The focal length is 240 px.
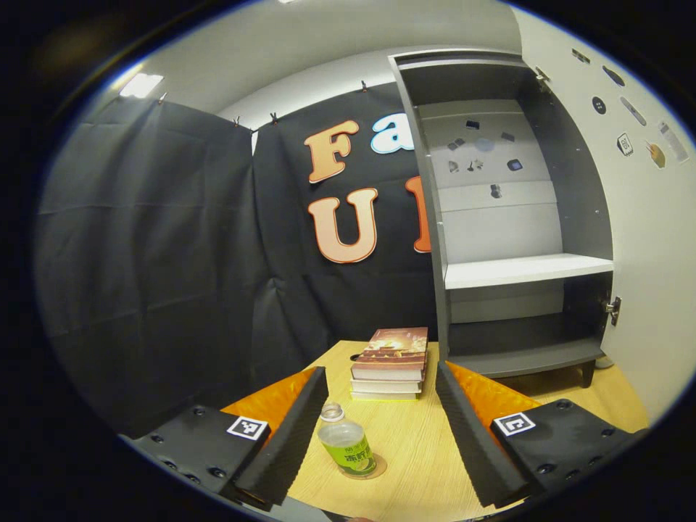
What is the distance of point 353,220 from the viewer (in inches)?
34.54

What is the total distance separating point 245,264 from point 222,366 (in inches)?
18.14

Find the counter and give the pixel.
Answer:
(415, 450)

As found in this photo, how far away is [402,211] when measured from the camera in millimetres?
788

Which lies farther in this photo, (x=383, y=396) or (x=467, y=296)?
(x=467, y=296)

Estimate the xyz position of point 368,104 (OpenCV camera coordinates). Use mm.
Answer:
(61, -798, 818)

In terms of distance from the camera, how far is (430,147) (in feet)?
1.93

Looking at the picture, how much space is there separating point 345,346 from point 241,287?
0.49 m

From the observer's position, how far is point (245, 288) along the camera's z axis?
857 millimetres

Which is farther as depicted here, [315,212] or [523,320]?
[315,212]

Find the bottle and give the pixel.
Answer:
[346, 447]

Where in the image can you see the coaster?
[379, 462]

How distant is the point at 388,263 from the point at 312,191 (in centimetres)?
47.1

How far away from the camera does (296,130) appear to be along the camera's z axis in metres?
0.96

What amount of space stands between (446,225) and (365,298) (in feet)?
1.54

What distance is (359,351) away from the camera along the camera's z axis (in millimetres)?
802

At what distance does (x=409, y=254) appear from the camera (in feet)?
2.62

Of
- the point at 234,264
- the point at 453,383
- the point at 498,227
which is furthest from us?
the point at 234,264

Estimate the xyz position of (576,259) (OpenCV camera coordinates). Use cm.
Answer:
(47.0, -0.7, 30.7)

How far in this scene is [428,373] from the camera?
529mm
